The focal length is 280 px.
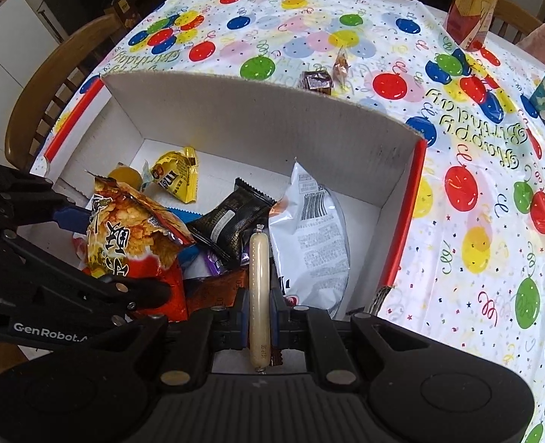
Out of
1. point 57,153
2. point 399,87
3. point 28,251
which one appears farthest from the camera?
point 399,87

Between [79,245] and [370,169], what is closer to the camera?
[370,169]

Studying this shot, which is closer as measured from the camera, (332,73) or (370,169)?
(370,169)

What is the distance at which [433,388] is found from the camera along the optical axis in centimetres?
4.7

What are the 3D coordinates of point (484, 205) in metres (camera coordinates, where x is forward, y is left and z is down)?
(0.232, -0.220, -0.018)

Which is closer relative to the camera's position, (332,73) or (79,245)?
(79,245)

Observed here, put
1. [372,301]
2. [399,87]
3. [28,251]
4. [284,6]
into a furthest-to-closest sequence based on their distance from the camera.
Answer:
1. [284,6]
2. [399,87]
3. [372,301]
4. [28,251]

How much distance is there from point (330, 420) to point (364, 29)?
0.455 metres

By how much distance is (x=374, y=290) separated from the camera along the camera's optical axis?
0.137 m

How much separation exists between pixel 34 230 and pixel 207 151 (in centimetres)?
19.1

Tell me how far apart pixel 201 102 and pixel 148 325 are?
0.185 meters

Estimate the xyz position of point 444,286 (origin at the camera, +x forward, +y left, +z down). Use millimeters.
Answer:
(214, -154, 56)

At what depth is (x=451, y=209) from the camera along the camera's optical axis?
0.236 m

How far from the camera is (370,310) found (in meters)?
0.130

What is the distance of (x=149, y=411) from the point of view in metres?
0.042

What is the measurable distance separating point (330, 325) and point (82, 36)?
2.491ft

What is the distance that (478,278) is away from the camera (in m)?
0.211

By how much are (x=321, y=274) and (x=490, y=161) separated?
9.63 inches

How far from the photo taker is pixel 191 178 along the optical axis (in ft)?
0.882

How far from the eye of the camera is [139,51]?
37.7 cm

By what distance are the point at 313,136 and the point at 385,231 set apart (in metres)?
0.084

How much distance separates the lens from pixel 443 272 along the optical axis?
0.715 ft

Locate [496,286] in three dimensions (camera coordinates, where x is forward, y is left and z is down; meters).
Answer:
(0.205, -0.220, 0.061)
